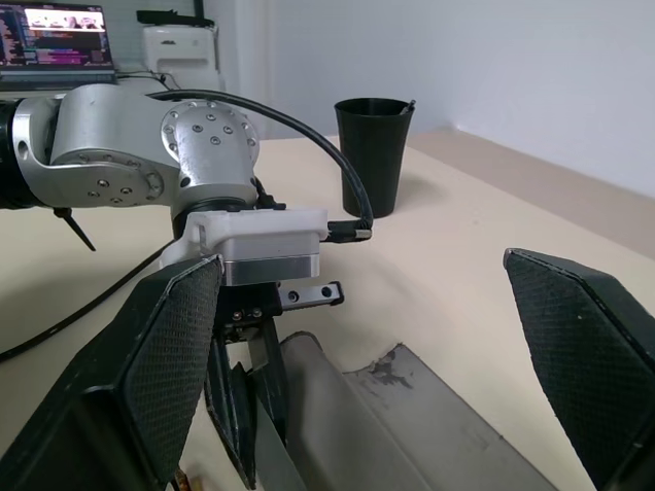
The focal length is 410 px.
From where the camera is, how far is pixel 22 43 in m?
1.27

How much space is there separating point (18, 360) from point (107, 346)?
261 millimetres

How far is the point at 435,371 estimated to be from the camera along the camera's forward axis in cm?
26.5

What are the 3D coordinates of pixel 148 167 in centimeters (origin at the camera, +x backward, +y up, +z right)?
(-21.4, 4.2, -9.4)

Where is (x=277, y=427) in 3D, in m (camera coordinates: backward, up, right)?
(-0.182, -0.082, -0.022)

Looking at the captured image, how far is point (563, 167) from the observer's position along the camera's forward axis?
0.67 m

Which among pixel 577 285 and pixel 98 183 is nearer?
pixel 577 285

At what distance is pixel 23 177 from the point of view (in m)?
0.21

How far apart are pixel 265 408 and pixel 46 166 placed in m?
0.16

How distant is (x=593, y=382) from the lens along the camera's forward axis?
69 millimetres

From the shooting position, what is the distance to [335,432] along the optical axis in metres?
0.20

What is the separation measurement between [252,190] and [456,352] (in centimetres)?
17.5

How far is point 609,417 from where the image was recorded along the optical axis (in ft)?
0.21

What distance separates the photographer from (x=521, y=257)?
3.68 inches

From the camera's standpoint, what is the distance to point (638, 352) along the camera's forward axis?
6.1 cm

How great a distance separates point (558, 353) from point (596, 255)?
1.307 ft

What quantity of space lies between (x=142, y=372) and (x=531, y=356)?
7.8 centimetres

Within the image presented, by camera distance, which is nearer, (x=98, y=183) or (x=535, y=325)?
(x=535, y=325)

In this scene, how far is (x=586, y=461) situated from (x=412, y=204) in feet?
1.44

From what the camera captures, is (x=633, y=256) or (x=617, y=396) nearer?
(x=617, y=396)

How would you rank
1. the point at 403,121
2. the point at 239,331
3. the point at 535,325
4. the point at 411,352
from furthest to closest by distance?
1. the point at 403,121
2. the point at 411,352
3. the point at 239,331
4. the point at 535,325

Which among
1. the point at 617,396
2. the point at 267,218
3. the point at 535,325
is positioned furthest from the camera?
the point at 267,218

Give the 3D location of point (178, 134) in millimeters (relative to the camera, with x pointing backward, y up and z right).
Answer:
(-222, 62, -82)
